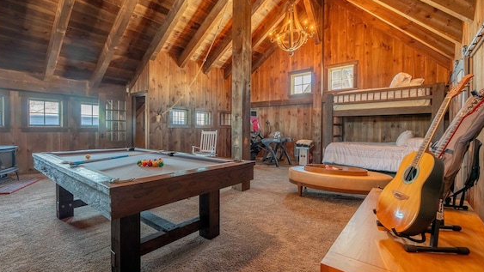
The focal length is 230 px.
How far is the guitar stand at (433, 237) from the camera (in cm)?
110.2
